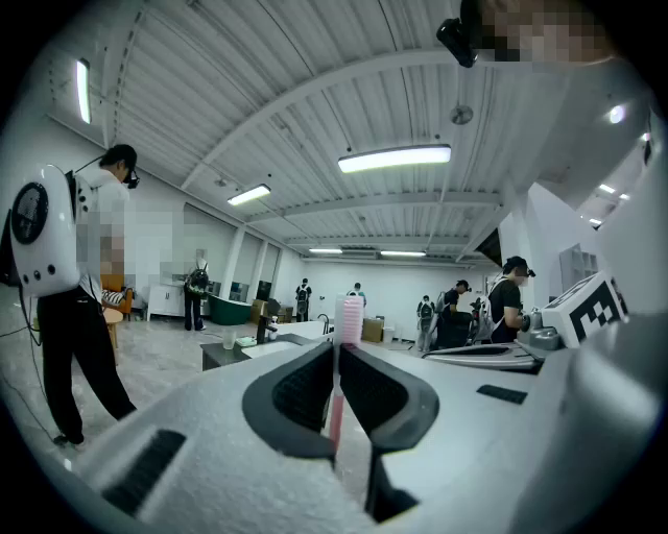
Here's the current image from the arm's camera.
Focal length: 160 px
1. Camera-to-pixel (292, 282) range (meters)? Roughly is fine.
about 5.4 m
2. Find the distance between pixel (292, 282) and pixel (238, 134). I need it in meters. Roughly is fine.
about 4.6 m
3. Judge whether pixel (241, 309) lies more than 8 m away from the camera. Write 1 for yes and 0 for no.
0
